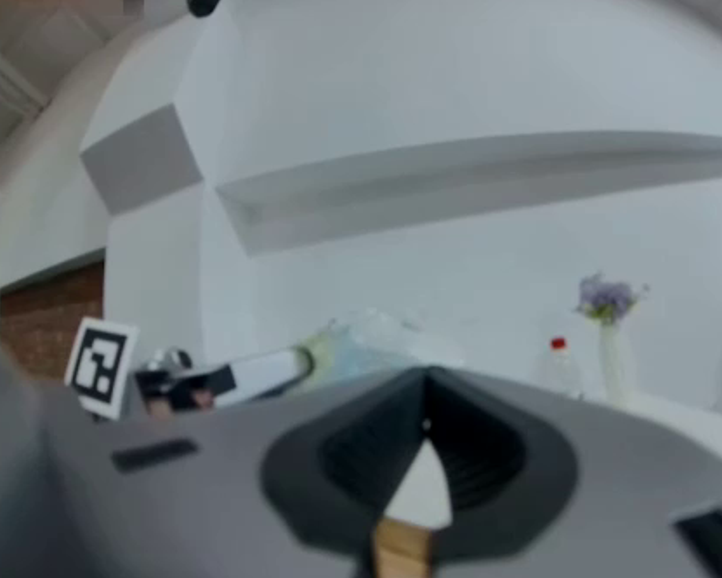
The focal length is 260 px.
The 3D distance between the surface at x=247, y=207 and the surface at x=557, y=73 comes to 106.5 cm.
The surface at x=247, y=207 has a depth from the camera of 76.9 cm.
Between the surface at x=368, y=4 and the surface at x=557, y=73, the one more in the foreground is the surface at x=557, y=73.
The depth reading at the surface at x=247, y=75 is 64.8 cm.
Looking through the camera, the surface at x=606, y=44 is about 45.2 cm away.
